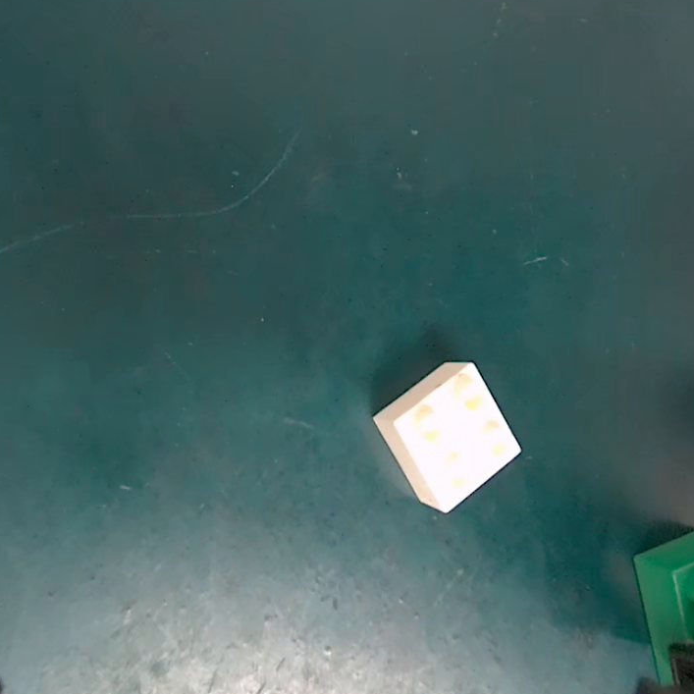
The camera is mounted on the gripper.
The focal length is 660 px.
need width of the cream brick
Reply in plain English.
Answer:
I'd estimate 3.5 centimeters.
